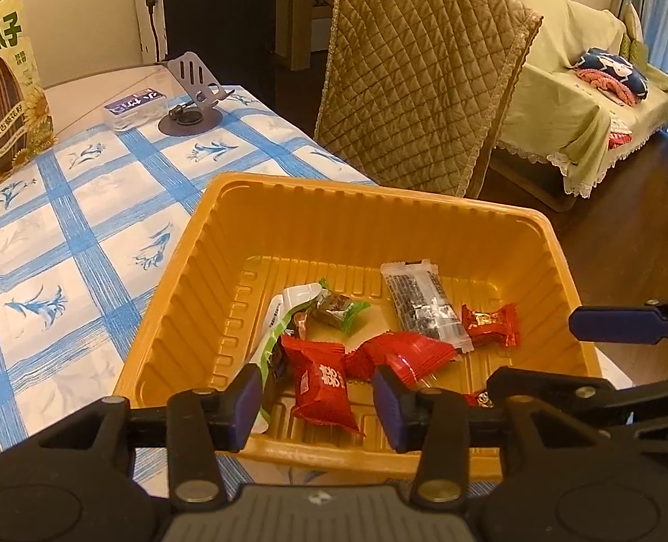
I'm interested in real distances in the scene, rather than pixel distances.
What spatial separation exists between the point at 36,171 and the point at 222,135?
251 mm

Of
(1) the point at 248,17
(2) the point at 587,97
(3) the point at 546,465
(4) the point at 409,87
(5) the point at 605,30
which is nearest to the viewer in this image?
(3) the point at 546,465

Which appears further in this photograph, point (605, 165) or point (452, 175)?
point (605, 165)

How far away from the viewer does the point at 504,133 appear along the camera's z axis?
67.60 inches

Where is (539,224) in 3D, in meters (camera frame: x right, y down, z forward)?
(0.165, -0.037, 0.302)

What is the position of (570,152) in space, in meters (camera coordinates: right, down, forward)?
(1.013, -0.505, 1.513)

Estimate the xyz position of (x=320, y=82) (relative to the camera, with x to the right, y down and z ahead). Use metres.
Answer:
(-0.084, -1.240, 2.528)

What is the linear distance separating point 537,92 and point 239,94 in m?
1.46

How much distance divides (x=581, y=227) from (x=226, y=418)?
2010 mm

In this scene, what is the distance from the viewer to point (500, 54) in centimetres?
60.1

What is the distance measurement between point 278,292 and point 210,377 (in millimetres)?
87

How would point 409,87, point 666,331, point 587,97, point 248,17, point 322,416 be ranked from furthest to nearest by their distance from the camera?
point 587,97 > point 248,17 > point 409,87 > point 322,416 > point 666,331

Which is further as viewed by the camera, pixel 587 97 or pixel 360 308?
pixel 587 97

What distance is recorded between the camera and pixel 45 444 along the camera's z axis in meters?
0.07

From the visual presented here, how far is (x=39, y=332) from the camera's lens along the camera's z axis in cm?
26.8

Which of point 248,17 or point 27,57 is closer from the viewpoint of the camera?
point 27,57

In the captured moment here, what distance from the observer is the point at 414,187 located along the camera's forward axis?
0.88 metres

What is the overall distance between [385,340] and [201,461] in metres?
0.20

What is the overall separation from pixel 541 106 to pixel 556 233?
1.845 ft

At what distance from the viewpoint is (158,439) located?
0.09 meters

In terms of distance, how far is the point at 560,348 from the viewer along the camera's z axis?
24.4cm

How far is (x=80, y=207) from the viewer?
372 millimetres

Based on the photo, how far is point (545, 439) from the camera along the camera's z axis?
3.15 inches
